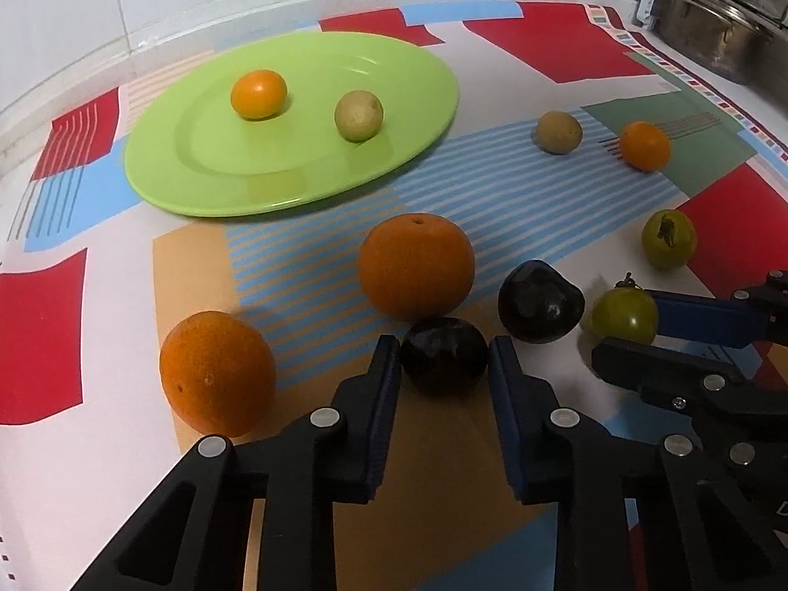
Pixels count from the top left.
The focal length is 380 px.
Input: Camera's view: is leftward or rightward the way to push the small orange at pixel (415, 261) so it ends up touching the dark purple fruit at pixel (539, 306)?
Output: Rightward.
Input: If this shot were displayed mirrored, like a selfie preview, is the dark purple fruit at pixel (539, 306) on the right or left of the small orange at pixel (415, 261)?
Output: Left.
